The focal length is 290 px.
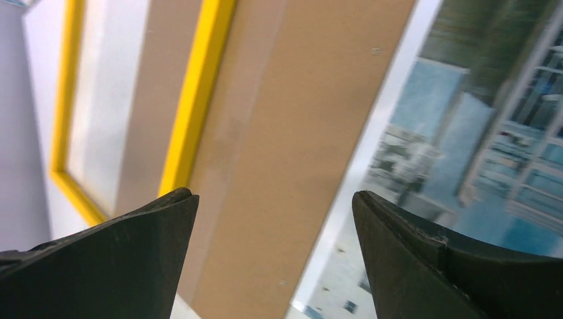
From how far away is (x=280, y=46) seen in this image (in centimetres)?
25.3

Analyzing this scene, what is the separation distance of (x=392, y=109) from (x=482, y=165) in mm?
67

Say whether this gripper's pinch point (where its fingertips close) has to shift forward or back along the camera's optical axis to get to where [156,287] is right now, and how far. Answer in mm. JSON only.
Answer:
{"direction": "back", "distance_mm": 47}

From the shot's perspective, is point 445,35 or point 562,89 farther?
point 445,35

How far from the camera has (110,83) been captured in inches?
16.44

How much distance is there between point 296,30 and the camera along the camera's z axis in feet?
0.799

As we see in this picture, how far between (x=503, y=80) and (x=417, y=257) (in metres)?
0.151

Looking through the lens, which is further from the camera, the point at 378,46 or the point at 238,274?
the point at 238,274

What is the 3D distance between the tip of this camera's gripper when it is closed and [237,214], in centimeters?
15.5

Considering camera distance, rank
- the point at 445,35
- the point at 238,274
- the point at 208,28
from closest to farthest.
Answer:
1. the point at 445,35
2. the point at 208,28
3. the point at 238,274

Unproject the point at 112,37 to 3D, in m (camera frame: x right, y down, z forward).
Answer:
(-0.237, -0.173, 0.405)

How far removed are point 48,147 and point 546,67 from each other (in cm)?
73.5

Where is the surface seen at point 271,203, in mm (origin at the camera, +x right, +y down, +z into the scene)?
(-8, 41, 270)

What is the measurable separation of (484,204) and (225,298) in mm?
262

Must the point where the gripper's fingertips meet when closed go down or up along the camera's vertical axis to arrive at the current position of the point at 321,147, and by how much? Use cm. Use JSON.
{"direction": "up", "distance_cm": 2.8}

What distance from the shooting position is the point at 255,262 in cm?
28.5

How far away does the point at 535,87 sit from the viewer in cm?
16.3

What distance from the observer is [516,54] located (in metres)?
0.167

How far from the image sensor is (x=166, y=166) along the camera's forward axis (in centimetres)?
32.2

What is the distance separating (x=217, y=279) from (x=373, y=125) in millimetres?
235

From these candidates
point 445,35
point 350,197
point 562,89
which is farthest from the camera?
point 350,197

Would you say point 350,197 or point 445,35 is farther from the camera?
point 350,197

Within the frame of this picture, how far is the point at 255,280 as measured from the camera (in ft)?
0.943

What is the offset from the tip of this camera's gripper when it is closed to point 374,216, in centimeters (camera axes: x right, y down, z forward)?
(4.2, 0.5, -3.3)

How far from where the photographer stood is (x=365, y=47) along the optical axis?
213 mm

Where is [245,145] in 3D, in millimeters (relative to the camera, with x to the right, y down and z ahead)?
(-32, -14, 281)

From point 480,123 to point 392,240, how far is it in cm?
12.9
